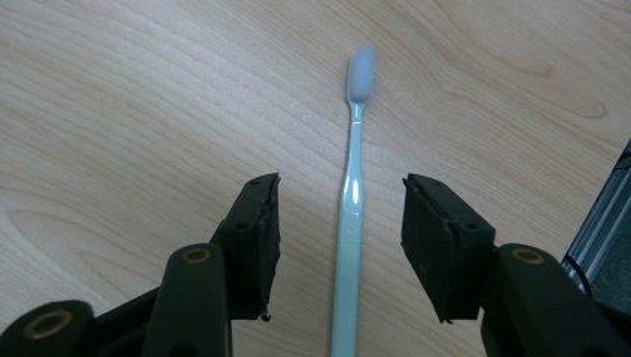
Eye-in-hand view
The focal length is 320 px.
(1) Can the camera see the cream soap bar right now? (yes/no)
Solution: no
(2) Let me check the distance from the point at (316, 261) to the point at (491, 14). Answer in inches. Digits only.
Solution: 6.8
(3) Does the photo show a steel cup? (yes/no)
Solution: no
